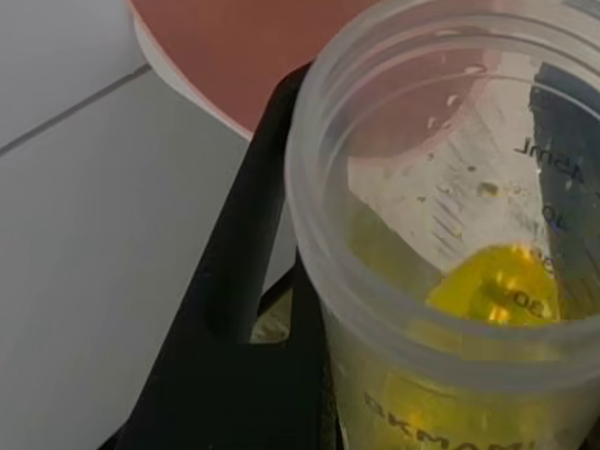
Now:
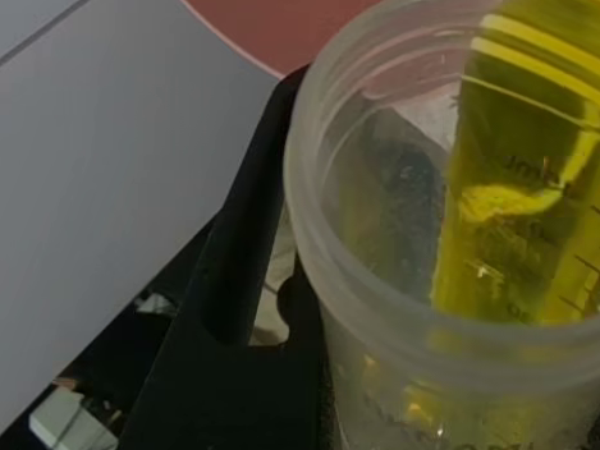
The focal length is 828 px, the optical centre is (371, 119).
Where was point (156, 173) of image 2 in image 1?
[134, 306]
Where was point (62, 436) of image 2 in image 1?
out of view
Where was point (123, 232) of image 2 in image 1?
[94, 369]
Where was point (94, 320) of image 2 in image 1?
out of view
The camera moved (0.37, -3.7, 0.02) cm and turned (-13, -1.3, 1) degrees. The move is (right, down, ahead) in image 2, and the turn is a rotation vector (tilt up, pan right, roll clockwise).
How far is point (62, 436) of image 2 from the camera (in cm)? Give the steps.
Same point in image 1: out of view, so can't triangulate
Estimated depth ≈ 248.8 cm
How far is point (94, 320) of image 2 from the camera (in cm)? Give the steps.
Same point in image 1: out of view, so can't triangulate
Estimated depth ≈ 63.1 cm
